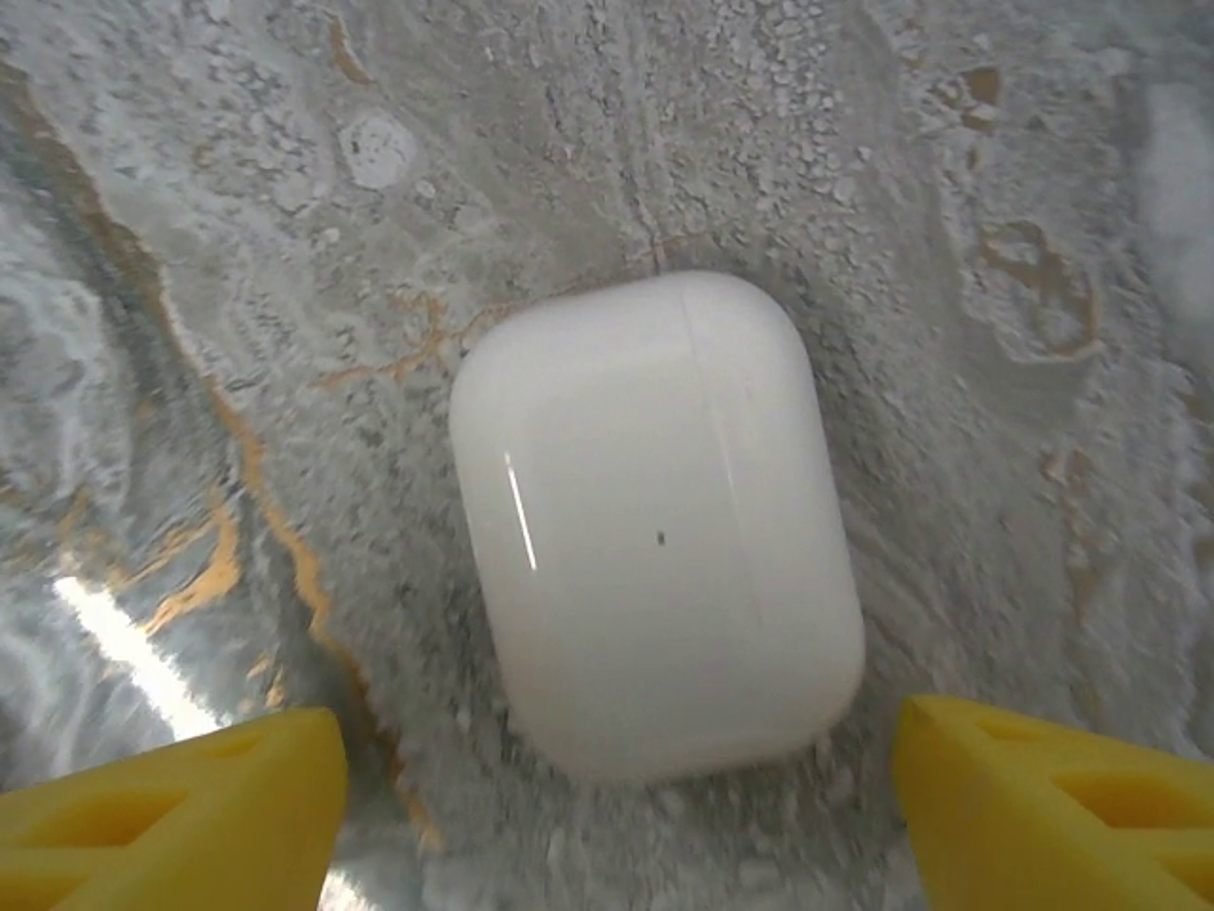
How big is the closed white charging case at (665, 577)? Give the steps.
Physical size ~ 5.8 cm
Endpoints: (606, 289), (706, 770)
Size in the image = sqrt((706 - 606)**2 + (770 - 289)**2) = 491 px
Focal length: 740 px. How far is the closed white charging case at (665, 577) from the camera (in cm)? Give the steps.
Distance = focal length * physical size / size in the image = 740 * 5.8 / 491 = 8.7 cm
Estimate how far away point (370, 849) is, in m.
0.103
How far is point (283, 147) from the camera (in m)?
0.102
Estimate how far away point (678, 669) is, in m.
0.084
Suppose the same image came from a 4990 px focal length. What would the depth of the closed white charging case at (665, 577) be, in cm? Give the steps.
Distance = focal length * physical size / size in the image = 4990 * 5.8 / 491 = 58.9 cm
